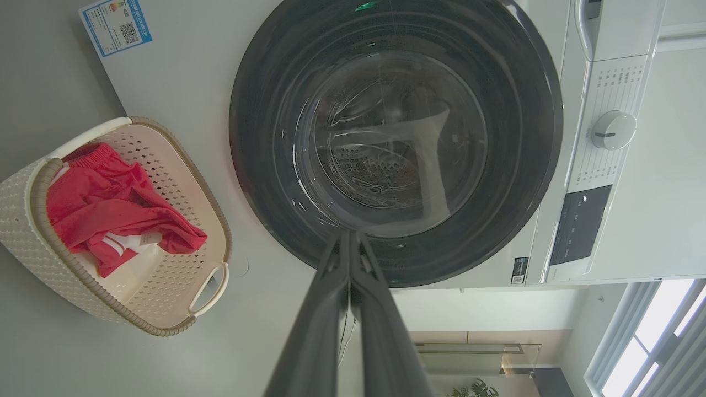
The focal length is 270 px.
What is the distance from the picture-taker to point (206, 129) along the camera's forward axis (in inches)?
17.33

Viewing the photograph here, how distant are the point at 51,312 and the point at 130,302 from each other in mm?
91

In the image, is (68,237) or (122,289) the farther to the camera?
(122,289)

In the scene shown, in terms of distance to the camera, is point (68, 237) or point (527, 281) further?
point (527, 281)

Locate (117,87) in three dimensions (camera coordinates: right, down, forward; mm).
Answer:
(-371, -171, 420)

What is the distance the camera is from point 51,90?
1.221 ft

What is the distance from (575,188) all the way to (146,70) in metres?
0.65

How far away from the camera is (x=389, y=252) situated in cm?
47.0

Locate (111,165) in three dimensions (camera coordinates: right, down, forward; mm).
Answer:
(-315, -39, 349)

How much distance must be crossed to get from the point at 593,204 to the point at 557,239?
0.226 ft

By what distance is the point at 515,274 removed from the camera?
45.1cm

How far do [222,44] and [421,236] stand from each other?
0.42m

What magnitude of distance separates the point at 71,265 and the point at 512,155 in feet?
1.72

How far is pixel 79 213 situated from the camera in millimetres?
308

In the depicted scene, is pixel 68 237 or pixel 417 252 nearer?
pixel 68 237

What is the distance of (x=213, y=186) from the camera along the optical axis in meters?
0.49

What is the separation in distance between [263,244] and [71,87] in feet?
1.31

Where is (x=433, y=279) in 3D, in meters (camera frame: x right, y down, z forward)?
(0.132, 0.139, 0.443)

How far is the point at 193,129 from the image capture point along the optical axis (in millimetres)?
443

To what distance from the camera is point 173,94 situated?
41.9 cm

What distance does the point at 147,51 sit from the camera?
392 millimetres
